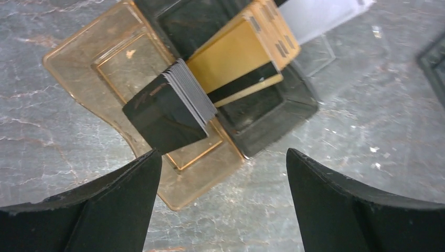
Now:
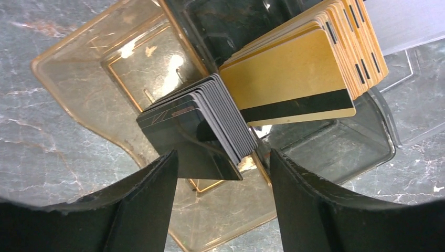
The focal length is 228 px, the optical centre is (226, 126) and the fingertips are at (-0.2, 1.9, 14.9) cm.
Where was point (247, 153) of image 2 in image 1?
[210, 117]
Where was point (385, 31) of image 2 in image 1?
[300, 24]
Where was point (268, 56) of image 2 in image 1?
[217, 47]
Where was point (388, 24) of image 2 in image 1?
[300, 19]
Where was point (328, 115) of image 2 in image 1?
[265, 84]
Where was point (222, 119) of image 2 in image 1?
[188, 91]
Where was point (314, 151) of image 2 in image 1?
[269, 124]
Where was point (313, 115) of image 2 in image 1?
[255, 87]
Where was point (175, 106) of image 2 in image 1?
[152, 86]
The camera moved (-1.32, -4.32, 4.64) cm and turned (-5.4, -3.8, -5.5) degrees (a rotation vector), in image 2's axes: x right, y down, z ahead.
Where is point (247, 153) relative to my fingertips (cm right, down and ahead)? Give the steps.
Match in image 1: (210, 117)
Lens distortion: small
With the camera's turn undone = (210, 117) rotated by (5.4, 3.8, 5.5) degrees = (227, 95)
Disparity in y = 95 - 153 = -58 px
Pixels from centre = 95 - 126 = -31 px
Depth = (focal length · move down - pixels from centre · move ahead) / disparity = (228 · (-4.32) - (-31) · 4.64) / (-58) = (-984.96 - (-143.84)) / (-58) = -841.12 / (-58) = 14.5 cm
Right of the camera = (x - centre x) · depth / focal length = (247 - 226) · 14.5 / 228 = 1.3 cm
Down from the camera = (y - centre y) · depth / focal length = (153 - 126) · 14.5 / 228 = 1.7 cm
From the fingertips = (right, down, depth) - fingertips = (1.3, 1.7, 14.5) - (-0.2, 1.9, 14.9) = (1.5, -0.2, -0.4) cm
Would the fingertips close on that exact spot? yes
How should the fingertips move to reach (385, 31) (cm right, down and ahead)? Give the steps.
Match in image 1: (300, 24)
Lens distortion: small
With the camera's turn undone = (300, 24) rotated by (5.4, 3.8, 5.5) degrees = (332, 3)
Disparity in x = 332 - 385 = -53 px
Pixels from centre = 332 - 226 = 106 px
Depth = (focal length · move right - pixels from centre · move ahead) / disparity = (228 · (-1.32) - 106 · 4.64) / (-53) = (-300.96 - 491.84) / (-53) = -792.8 / (-53) = 15.0 cm
Right of the camera ≈ 10.7 cm
Down from the camera ≈ -6.4 cm
From the fingertips = (right, down, depth) - fingertips = (10.7, -6.4, 15.0) - (-0.2, 1.9, 14.9) = (10.9, -8.3, 0.1) cm
Would the fingertips close on that exact spot? no
